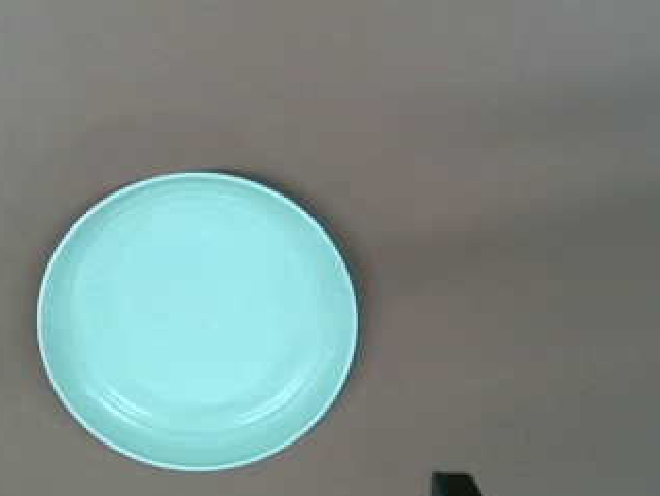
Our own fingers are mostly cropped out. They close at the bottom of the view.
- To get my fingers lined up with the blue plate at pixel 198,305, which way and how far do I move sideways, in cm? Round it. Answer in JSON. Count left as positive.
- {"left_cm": 2}
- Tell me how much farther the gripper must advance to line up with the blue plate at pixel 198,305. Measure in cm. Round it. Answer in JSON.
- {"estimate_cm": 35}
